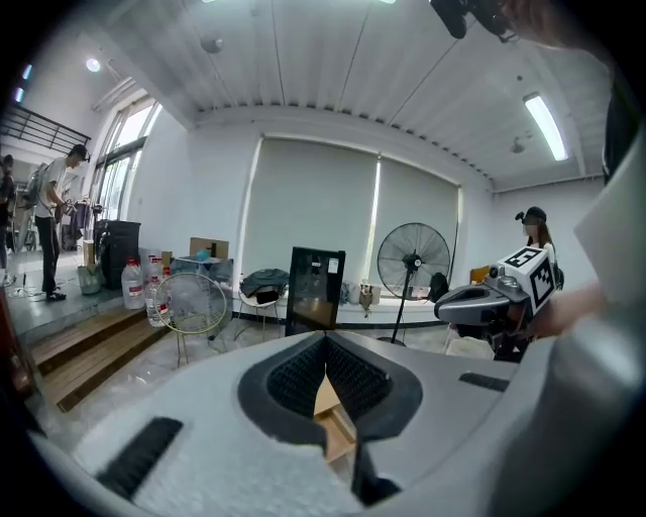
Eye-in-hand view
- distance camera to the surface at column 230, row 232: 1.74 m.
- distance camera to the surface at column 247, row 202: 1.89 m.
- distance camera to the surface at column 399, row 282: 1.54 m.
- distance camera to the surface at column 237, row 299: 1.83 m.
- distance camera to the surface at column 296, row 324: 1.13 m.
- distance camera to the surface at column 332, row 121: 1.65 m.
